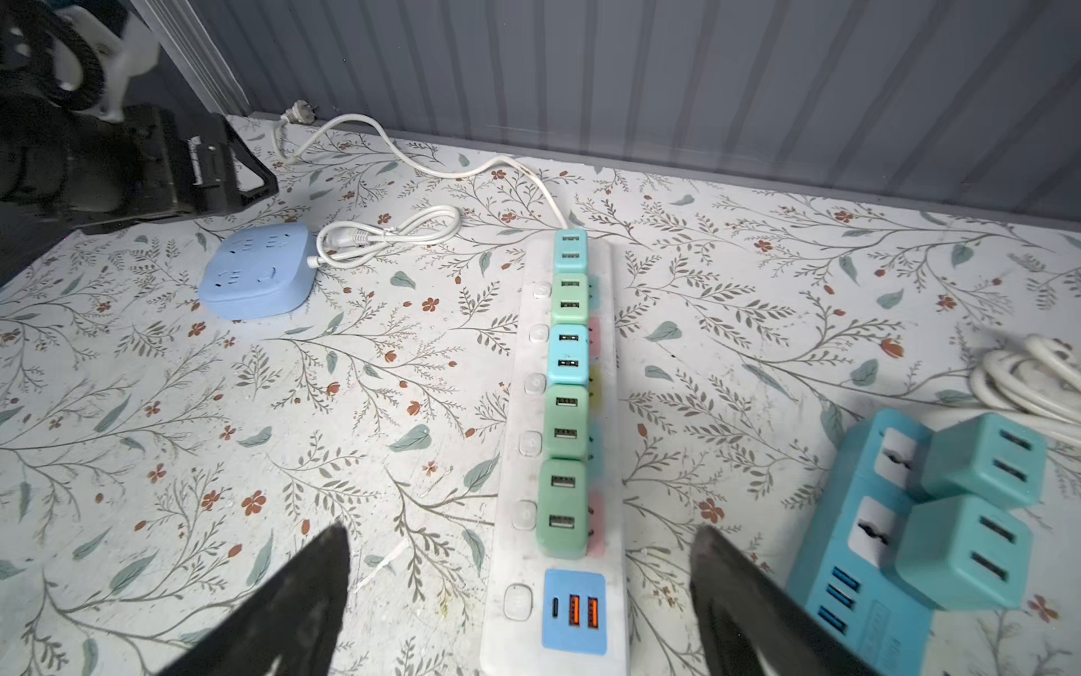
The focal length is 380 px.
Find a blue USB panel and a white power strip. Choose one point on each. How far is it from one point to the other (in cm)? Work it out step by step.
Blue USB panel: at (573, 637), depth ≈ 20.0 cm
White power strip: at (528, 410), depth ≈ 26.8 cm
Difference across the image ≈ 10.1 cm
Depth difference = 26.8 - 20.0 = 6.8 cm
Straight-line distance = √(difference across the image² + depth difference²) = √(10.1² + 6.8²) = 12.2 cm
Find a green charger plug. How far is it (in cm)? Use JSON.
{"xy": [563, 506], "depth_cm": 19.2}
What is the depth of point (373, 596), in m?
0.242
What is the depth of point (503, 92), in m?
0.484
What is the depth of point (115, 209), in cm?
25.9
